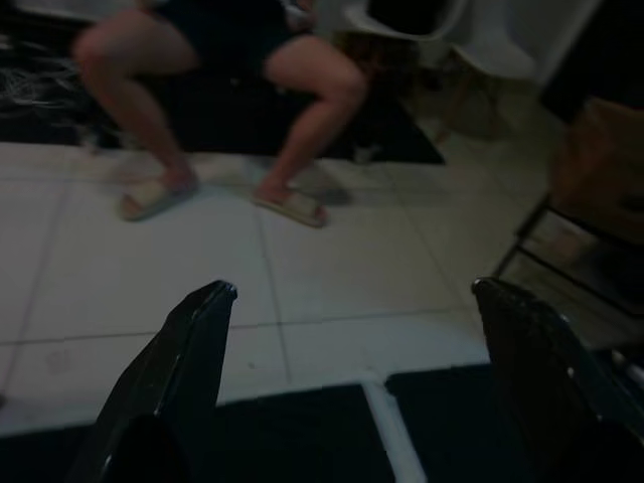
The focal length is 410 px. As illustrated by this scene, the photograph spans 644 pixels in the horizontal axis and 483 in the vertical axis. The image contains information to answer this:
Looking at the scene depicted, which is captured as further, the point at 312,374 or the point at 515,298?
the point at 312,374

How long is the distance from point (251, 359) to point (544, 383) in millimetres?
878

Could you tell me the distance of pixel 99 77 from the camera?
914 millimetres

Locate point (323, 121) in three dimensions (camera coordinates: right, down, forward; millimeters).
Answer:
(-7, -312, 1082)

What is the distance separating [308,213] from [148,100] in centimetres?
51.6

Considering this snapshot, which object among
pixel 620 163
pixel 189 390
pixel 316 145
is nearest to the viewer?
pixel 189 390

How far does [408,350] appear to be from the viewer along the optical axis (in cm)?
99.5

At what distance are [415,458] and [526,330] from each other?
0.86m

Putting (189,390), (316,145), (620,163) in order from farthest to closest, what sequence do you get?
1. (316,145)
2. (620,163)
3. (189,390)

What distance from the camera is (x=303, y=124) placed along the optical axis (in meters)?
1.11

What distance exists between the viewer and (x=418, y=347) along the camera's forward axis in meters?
1.01

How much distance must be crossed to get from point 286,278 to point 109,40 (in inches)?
26.59

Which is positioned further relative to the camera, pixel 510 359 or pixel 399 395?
pixel 399 395

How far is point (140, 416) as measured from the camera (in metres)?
0.06

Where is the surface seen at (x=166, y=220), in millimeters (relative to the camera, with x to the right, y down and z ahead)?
(-441, -53, 1135)

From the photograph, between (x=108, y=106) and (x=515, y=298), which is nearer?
(x=515, y=298)

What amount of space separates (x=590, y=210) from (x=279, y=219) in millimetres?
795

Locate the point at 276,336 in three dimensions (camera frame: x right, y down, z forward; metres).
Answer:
(-0.115, 0.222, 0.948)

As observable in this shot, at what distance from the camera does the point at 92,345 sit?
847mm

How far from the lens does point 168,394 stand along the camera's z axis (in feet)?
0.22

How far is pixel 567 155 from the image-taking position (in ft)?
3.35

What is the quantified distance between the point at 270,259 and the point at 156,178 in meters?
0.39

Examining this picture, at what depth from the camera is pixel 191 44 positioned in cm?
101.6
